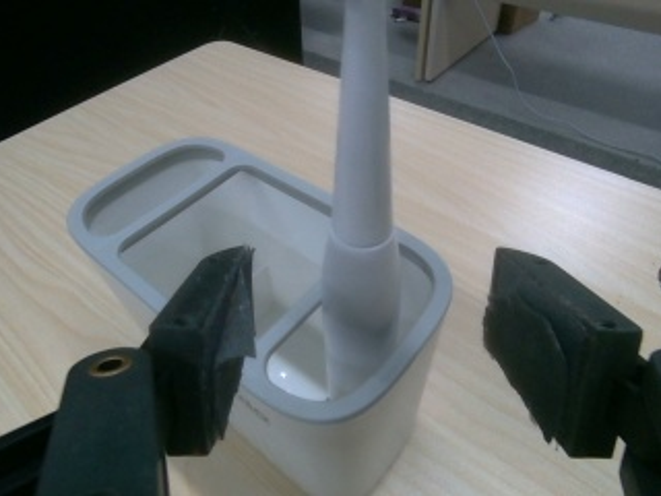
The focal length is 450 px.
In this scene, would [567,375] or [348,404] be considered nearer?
[567,375]

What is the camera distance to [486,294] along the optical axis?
0.28 m

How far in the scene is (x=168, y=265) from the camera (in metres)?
0.21

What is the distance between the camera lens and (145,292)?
15.0 cm

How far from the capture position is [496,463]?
21.6 cm

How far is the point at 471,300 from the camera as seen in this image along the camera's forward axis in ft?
0.92

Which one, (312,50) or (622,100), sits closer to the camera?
(622,100)

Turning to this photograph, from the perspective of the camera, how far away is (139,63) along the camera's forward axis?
1.07 m

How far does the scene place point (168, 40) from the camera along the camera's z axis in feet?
3.65

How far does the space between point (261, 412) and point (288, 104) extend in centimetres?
36.7

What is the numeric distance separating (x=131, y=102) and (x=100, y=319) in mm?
272

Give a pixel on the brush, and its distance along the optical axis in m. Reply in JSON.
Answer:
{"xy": [362, 218], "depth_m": 0.106}

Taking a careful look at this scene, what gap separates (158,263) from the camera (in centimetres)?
19.7

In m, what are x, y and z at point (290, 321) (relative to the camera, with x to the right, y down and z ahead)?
(-0.013, 0.023, 0.140)

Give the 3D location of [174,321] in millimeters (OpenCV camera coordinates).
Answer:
(-24, 11, 69)

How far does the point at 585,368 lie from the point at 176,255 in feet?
0.60

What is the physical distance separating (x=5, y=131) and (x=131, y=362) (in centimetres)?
104.5

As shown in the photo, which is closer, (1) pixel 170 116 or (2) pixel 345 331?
(2) pixel 345 331
